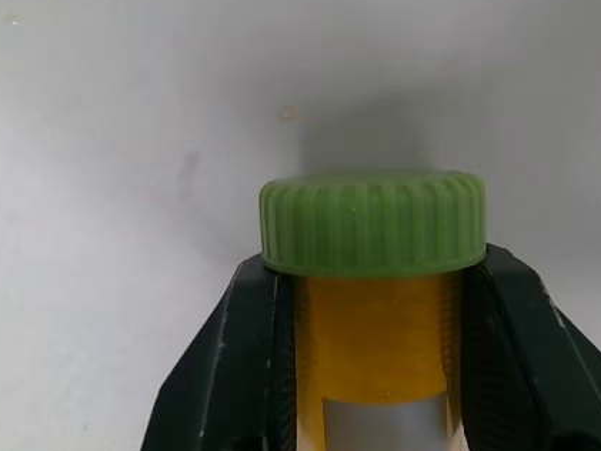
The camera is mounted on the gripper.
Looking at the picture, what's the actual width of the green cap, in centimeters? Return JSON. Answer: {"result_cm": 1.4}
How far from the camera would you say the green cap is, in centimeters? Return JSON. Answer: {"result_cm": 7.2}
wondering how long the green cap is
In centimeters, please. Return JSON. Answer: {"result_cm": 3.2}
